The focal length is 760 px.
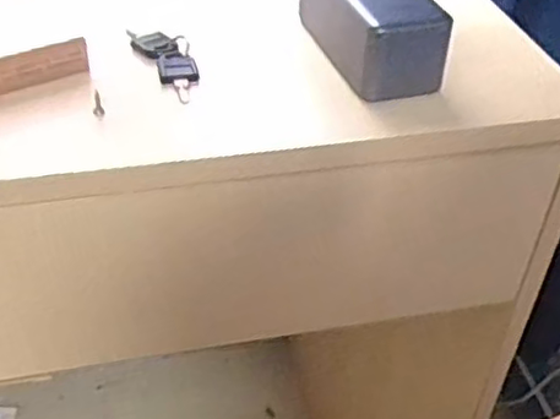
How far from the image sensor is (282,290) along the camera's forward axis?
513mm

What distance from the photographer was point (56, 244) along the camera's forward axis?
43.8 centimetres

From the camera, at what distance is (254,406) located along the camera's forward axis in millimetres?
1192

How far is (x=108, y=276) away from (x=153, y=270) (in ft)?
0.093

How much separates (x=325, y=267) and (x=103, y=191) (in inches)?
6.19

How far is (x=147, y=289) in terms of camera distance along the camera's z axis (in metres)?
0.486

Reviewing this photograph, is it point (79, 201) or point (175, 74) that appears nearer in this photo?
point (79, 201)

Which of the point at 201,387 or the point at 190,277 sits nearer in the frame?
the point at 190,277

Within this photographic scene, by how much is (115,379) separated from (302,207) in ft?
2.773

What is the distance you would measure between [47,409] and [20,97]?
865 mm

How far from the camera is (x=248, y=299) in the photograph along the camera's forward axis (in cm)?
51.3

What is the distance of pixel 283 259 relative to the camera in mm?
498

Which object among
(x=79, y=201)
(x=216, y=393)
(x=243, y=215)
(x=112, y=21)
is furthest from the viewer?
(x=216, y=393)

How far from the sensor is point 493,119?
46.3cm

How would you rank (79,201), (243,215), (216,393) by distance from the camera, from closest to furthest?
1. (79,201)
2. (243,215)
3. (216,393)

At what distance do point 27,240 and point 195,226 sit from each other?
3.88 inches

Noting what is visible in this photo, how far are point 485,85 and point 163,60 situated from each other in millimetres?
207

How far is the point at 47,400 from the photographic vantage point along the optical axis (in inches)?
48.14

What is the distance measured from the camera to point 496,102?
0.474m

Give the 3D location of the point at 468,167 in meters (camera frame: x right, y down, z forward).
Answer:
(0.117, -0.026, 0.475)

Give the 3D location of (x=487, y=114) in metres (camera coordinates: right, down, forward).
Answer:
(0.125, -0.057, 0.466)

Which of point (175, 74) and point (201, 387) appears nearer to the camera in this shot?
point (175, 74)

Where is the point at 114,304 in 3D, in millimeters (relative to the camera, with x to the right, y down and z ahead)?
(-106, 61, 483)
